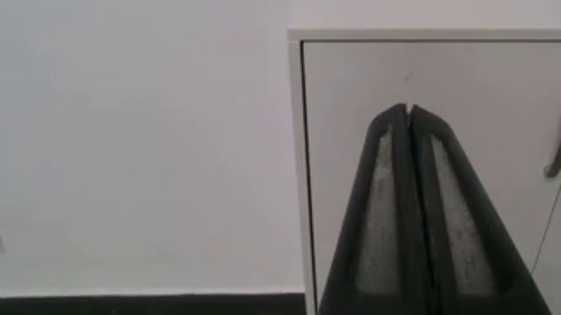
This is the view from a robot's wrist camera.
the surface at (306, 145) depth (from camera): 17.9 in
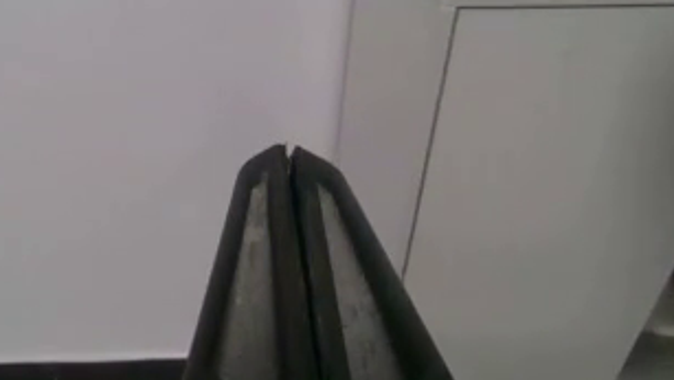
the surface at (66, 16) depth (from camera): 26.4 in
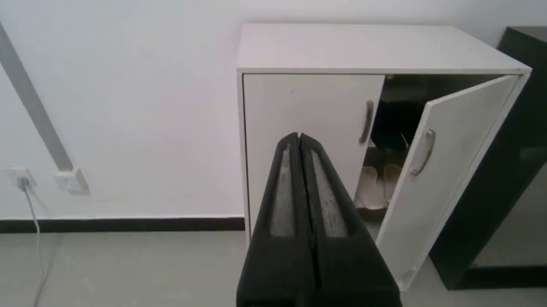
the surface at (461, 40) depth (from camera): 24.2 in
